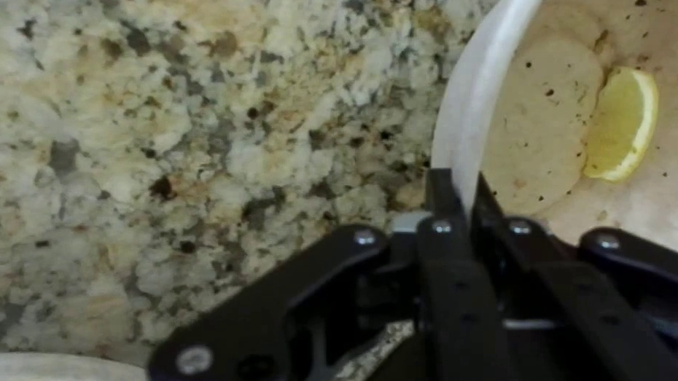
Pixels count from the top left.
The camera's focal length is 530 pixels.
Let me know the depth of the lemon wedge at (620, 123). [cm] 24.2 centimeters.
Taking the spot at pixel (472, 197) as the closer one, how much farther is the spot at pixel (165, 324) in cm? 8.3 centimeters.
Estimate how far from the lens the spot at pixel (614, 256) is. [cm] 11.5 centimeters.
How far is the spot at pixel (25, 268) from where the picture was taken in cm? 20.3 centimeters.
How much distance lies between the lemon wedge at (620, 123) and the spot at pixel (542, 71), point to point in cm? 4.8 centimeters.
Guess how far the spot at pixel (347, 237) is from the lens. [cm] 12.1 centimeters.
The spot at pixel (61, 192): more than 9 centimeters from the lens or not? Yes.
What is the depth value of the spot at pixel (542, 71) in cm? 22.9 centimeters.
